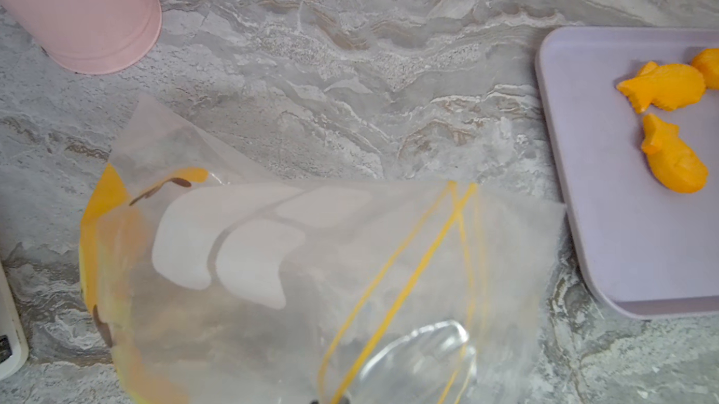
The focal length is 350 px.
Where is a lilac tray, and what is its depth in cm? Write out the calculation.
Location: (675, 255)
Endpoints: (686, 29), (686, 314)
Apparent size = 314 − 29 = 285 px
Physical size ≈ 22.9 cm
Depth = focal length × physical size ÷ apparent size = 350 × 22.9 ÷ 285 = 28.1 cm
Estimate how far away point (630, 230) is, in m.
0.26
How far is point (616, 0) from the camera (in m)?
0.31
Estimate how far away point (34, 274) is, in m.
0.22
